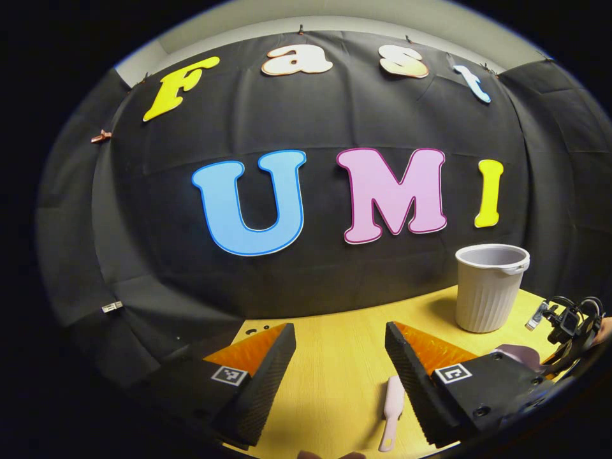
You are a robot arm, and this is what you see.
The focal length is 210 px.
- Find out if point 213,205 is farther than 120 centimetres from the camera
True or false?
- false
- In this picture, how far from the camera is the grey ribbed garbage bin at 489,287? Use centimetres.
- Maybe 29.1 centimetres.
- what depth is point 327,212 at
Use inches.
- Approximately 19.5 inches.
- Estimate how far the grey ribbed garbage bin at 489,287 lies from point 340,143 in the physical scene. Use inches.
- About 20.5 inches apart.
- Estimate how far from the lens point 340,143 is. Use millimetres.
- It's about 450 millimetres away.
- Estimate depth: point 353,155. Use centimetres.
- Its depth is about 45.8 centimetres.
